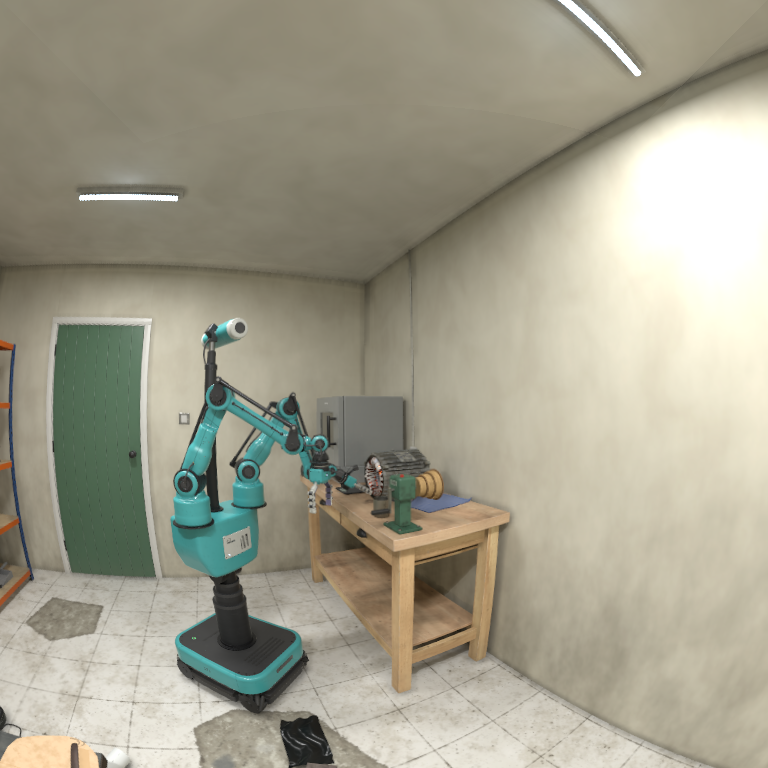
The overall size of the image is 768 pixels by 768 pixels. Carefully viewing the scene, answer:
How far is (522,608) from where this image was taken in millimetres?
1373

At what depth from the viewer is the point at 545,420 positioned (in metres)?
1.385

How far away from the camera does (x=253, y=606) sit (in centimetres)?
200.2

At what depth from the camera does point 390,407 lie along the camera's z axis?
236.8cm

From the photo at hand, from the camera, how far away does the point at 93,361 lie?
6.786 feet

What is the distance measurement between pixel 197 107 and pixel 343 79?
1.872ft

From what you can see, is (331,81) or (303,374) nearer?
(331,81)

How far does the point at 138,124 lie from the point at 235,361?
1.897 metres

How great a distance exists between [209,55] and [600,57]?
128.9cm

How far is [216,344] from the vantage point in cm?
148.0

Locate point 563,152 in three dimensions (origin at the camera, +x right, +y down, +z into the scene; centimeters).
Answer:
(79.7, -102.8, 120.8)

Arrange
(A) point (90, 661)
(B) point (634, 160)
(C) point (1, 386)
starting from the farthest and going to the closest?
1. (C) point (1, 386)
2. (A) point (90, 661)
3. (B) point (634, 160)

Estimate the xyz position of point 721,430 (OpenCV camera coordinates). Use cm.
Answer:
(101.0, 13.9, 71.9)

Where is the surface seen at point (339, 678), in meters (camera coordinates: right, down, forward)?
(-0.223, 1.476, 1.349)

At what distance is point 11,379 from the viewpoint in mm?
1560

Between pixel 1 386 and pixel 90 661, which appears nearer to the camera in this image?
pixel 90 661

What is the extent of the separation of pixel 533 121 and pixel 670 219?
662 millimetres

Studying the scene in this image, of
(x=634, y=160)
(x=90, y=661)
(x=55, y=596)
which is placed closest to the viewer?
(x=634, y=160)

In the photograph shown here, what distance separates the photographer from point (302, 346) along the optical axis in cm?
285.3

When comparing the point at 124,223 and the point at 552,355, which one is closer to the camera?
the point at 552,355

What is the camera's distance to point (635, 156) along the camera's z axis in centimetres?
90.6

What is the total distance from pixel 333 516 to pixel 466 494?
809mm

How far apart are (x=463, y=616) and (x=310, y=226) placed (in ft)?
7.977
